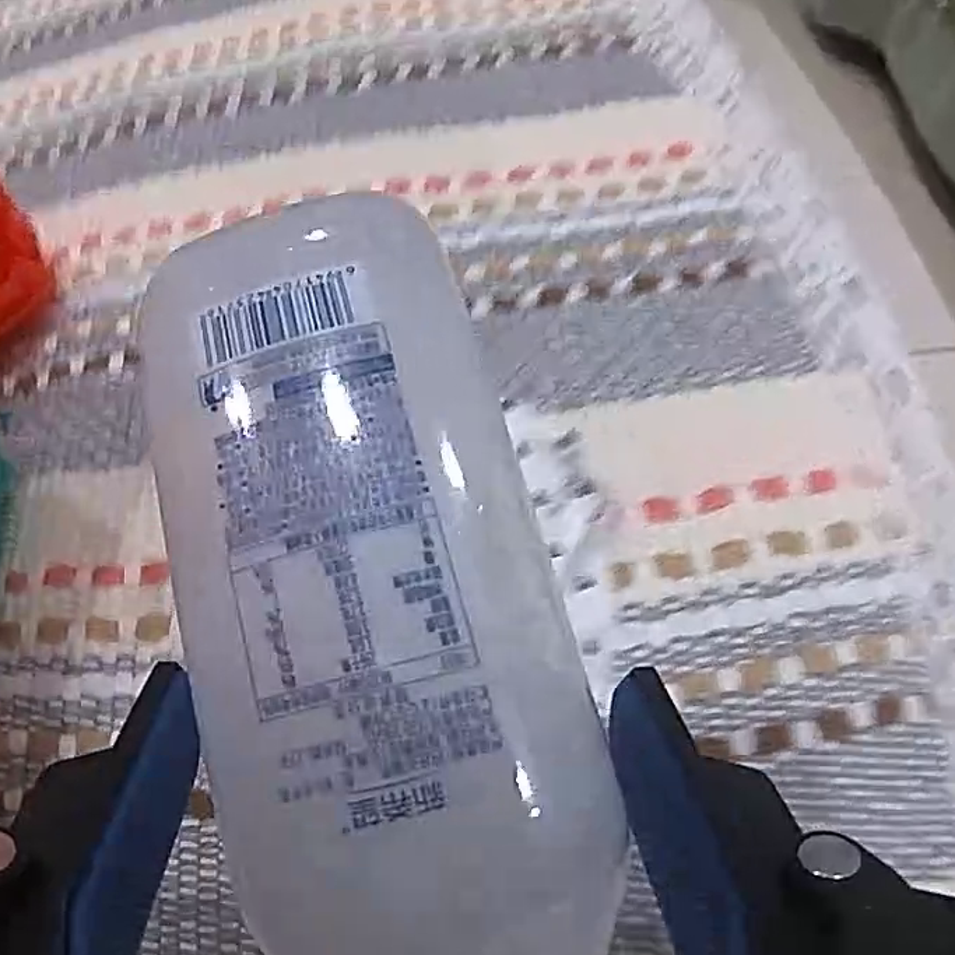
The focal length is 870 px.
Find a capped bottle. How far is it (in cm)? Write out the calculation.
Location: (375, 575)
Edge pixels: (206, 774), (585, 677)
Apparent span = √((585 − 206)² + (774 − 677)²) = 391 px
Actual span ≈ 5.0 cm
Distance = focal length × actual span / apparent span = 870 × 5.0 / 391 = 11.1 cm
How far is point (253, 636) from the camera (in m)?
0.107
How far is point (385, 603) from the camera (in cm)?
10.5
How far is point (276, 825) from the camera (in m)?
0.099
